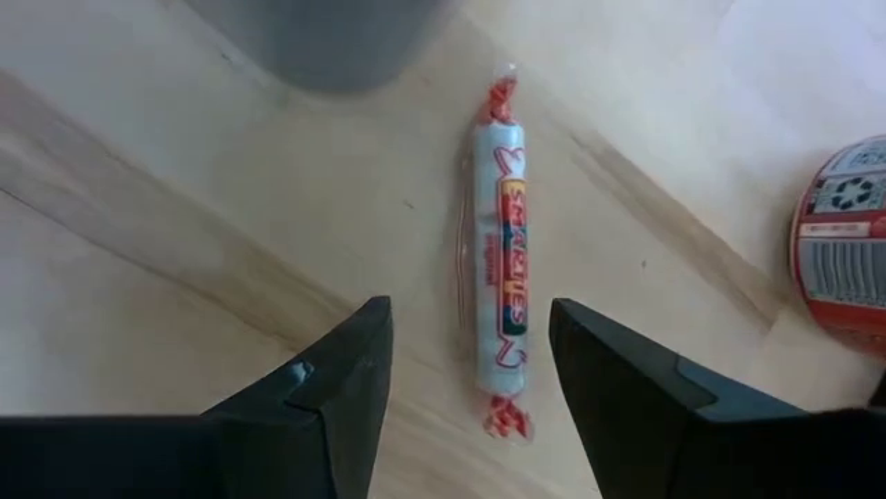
Input: Is it an upward or downward move in the gripper's image to point at the slim wrapped candy roll seen at (499, 250)?
Output: up
Input: State whether the red soda can seen at (845, 250) appears left or right of the gripper.
Output: right
Input: Measure the sideways offset of the slim wrapped candy roll seen at (499, 250) from the jaws. (in cm)
Output: 0.3 cm right
Input: What is the projected distance from the fingertips to the red soda can seen at (845, 250) along the approach direction, in cm?
Output: 1.5 cm
Input: Along the viewing direction, how far away is the slim wrapped candy roll seen at (499, 250), in cm?
Output: 10.8 cm
